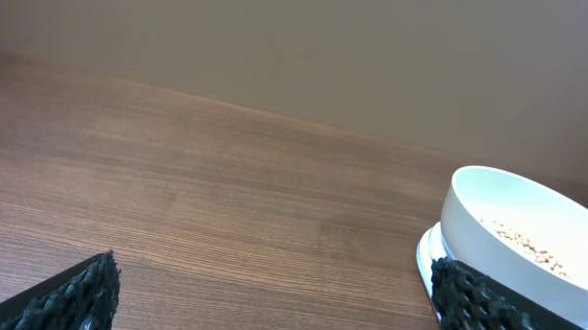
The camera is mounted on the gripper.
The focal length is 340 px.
Is the bowl at column 493, row 194 sitting left or right of the fingertips?
Right.
How far does the arm still need to advance before the fingertips are even with the bowl at column 493, row 194, in millimetres? Roughly is fine.
About 249 millimetres.
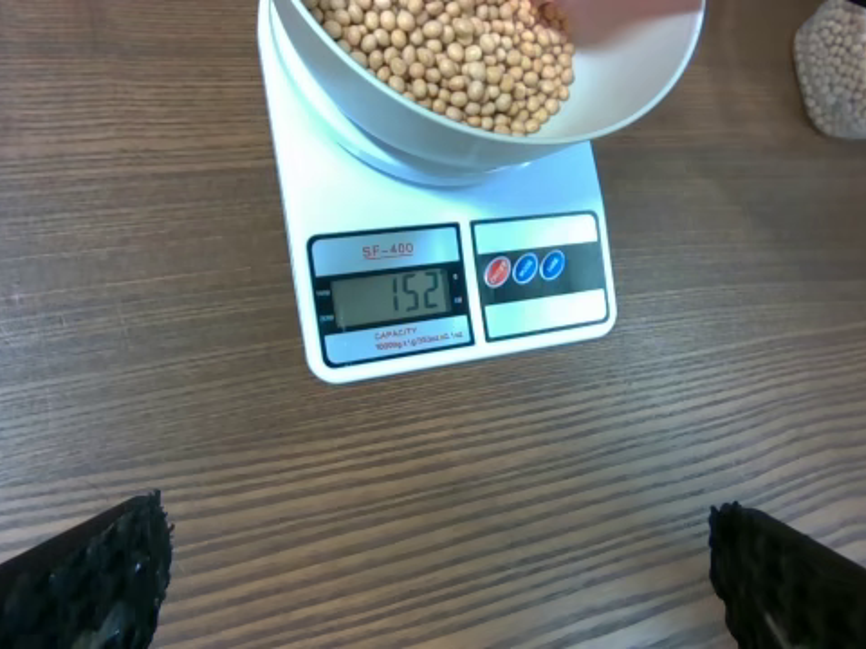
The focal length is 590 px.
Is the bowl at column 635, row 35 sitting left or right of the fingertips?
Right.
How far does the arm still need to advance before the fingertips are even with the scale at column 455, row 271, in millimetres? Roughly is fine.
About 176 millimetres.
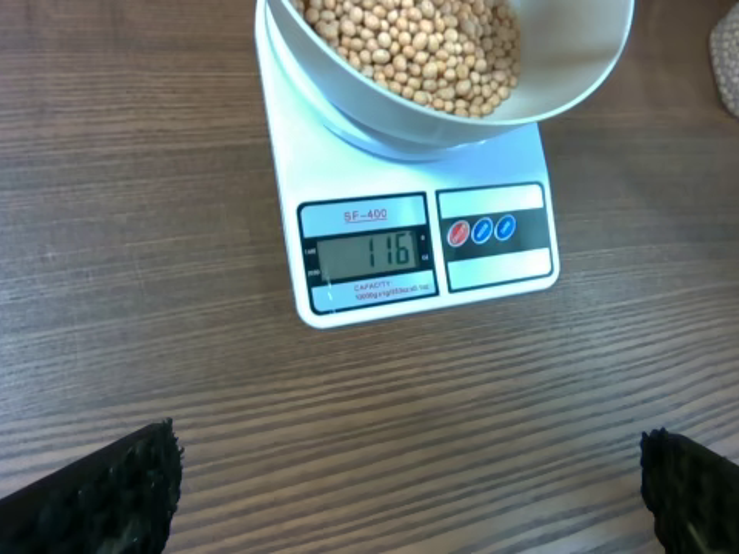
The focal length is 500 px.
Is the bowl at column 573, row 30 sitting left or right of the fingertips?
Right.
How far does the arm still need to advance before the fingertips are even with the bowl at column 573, row 30, in millimetres? Roughly is fine.
About 205 millimetres.
